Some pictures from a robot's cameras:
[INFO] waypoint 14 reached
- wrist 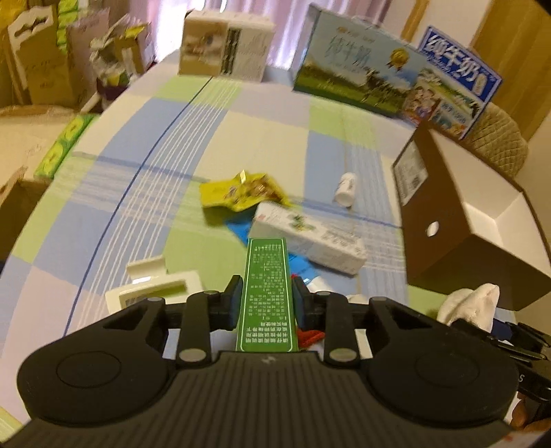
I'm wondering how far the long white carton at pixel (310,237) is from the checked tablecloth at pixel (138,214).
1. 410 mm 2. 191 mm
2
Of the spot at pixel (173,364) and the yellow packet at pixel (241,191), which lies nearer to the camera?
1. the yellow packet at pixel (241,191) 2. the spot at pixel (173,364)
2
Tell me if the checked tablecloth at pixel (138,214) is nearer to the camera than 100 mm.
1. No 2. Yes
1
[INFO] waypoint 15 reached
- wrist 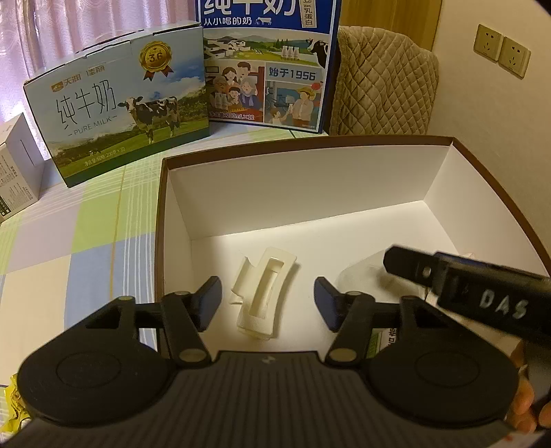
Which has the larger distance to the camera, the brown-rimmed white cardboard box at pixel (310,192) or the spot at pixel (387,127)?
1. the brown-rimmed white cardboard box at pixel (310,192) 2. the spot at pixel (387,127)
2
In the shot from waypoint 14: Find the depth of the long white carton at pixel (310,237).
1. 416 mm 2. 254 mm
2
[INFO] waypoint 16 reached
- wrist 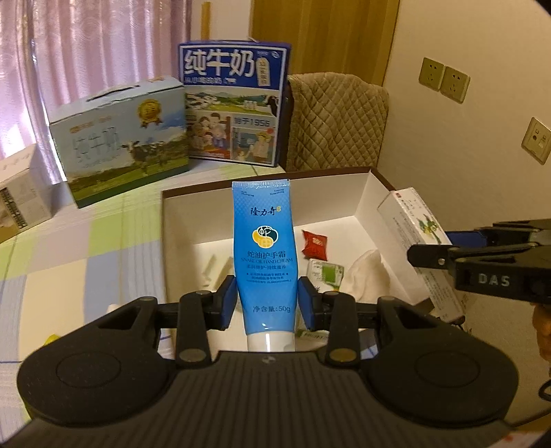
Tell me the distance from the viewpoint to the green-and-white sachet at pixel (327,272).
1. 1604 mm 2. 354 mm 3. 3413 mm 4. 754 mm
2
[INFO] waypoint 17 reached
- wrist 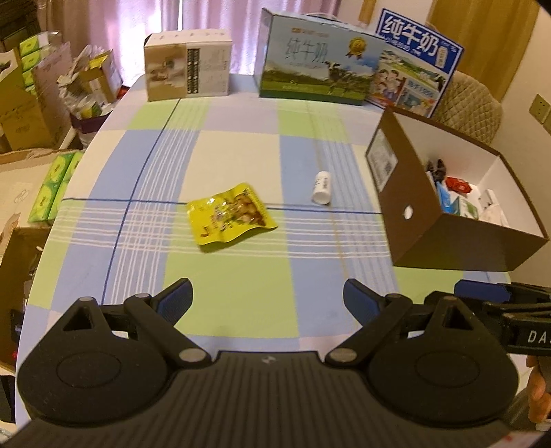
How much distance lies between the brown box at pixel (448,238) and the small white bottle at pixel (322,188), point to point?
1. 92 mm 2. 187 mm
2
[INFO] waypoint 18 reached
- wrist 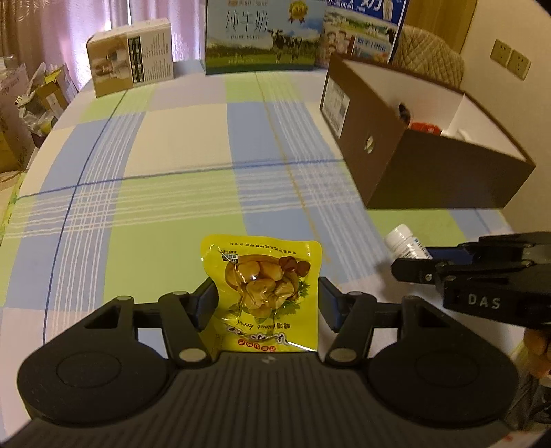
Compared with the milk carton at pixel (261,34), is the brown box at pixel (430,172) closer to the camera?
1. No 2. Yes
2
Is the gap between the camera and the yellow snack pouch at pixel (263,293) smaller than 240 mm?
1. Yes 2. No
1
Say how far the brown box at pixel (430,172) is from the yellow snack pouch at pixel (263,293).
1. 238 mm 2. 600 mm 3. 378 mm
1
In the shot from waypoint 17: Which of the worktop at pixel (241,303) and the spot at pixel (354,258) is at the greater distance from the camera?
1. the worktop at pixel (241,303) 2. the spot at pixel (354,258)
2
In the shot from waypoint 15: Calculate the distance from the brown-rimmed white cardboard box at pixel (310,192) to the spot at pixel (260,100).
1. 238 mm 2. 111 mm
1
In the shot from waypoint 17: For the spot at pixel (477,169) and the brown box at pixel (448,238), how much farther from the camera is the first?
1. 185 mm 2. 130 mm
1
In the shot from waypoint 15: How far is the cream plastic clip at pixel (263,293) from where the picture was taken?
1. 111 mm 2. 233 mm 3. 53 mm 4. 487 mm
2
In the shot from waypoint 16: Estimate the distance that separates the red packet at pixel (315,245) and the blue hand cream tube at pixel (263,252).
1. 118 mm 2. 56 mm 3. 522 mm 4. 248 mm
4
